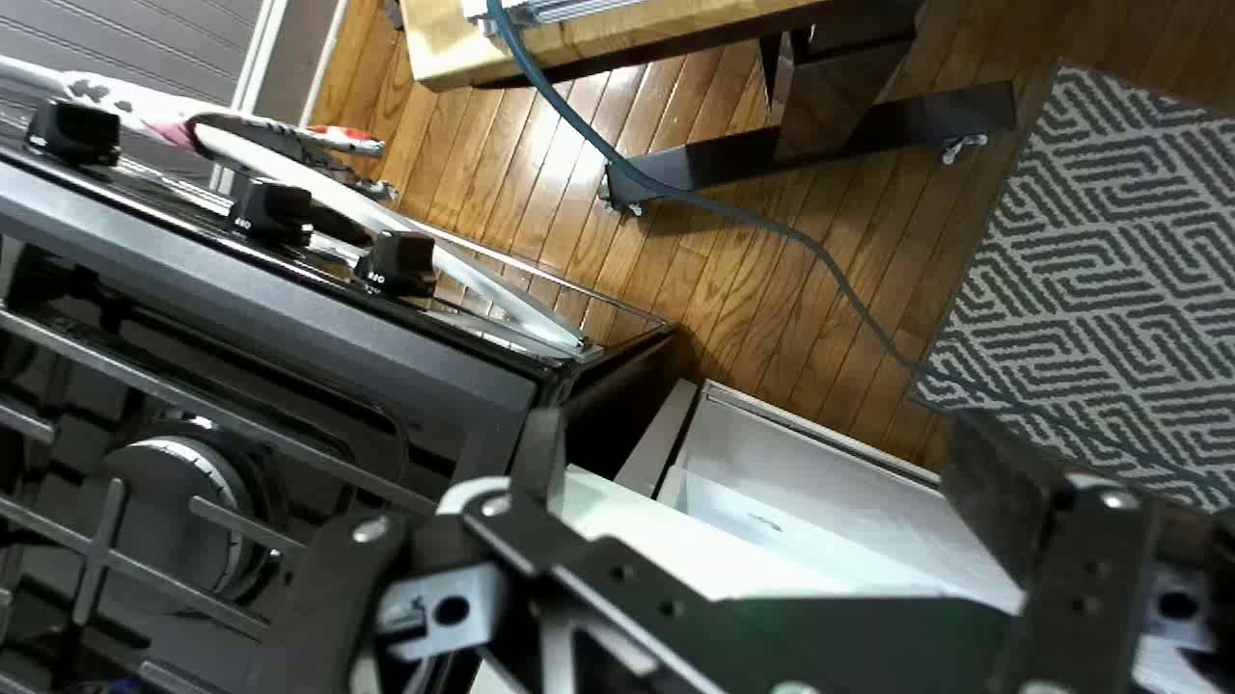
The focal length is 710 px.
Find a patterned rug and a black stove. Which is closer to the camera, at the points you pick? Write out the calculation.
Patterned rug: at (1091, 319), depth ≈ 115.5 cm
Black stove: at (242, 398), depth ≈ 39.4 cm
Depths: 39.4 < 115.5
Closer: black stove
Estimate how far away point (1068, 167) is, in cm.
114.0
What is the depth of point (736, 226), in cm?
124.0
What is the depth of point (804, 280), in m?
1.228
